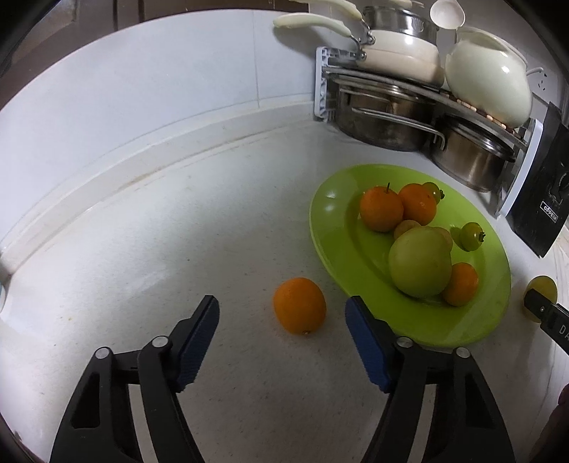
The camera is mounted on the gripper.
Depth check: which is nearer the camera, the big green apple or the corner rack?
Answer:
big green apple
Jaw opening for the loose orange? Use inches. Just the number.
Answer:
1.2
Find which of the green plate and the loose orange lies farther from the camera.
Answer:
green plate
How far apart are the big green apple at pixel (420, 262) and the green plate at pixel (331, 228) in real space, point to point? Use inches. Just the number.
Answer:
3.0
